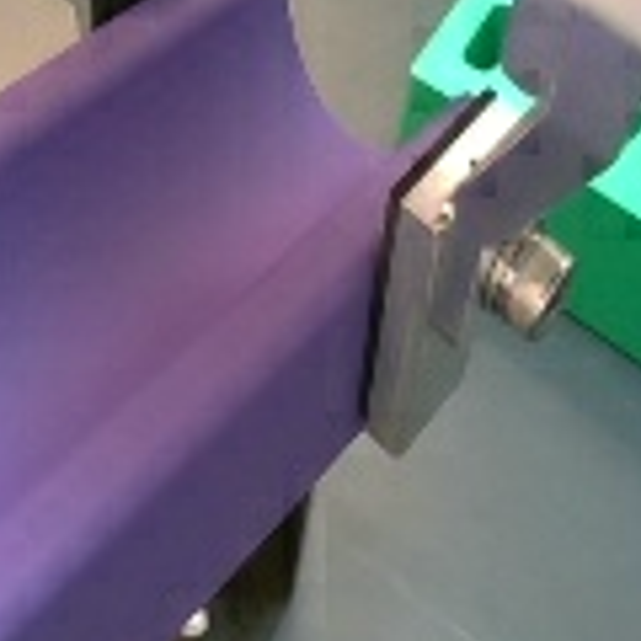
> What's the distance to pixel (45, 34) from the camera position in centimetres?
40.6 centimeters
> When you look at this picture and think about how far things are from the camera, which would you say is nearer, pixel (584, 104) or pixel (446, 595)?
pixel (584, 104)
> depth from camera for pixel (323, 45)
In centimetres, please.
42.7 centimeters
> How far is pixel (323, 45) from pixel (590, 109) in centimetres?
33.1 centimeters
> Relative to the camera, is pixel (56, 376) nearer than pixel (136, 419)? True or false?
false
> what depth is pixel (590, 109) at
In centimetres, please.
10.9 centimeters
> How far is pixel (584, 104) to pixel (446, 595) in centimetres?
20.6 centimeters
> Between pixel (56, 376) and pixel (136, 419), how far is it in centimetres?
2.8 centimeters
